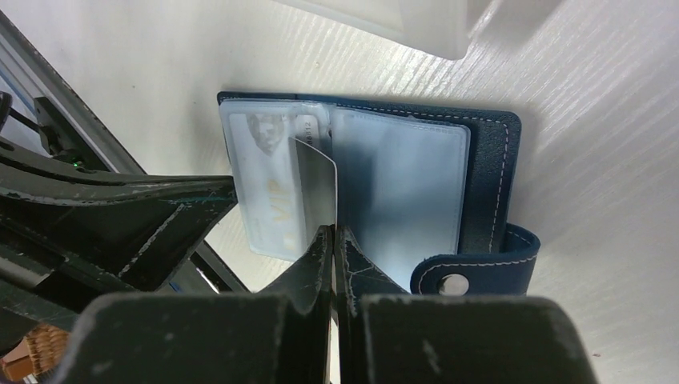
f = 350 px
[INFO] further back: the spot at column 620, row 282 or the spot at column 34, row 54: The spot at column 34, row 54.
[INFO] the spot at column 470, row 133-to-spot at column 160, row 60 depth gap: 10.1 cm.
[INFO] line length the spot at column 358, row 152 to the spot at column 160, row 60: 15.9 cm.
[INFO] range to the spot at column 35, row 180: 15.1 cm.
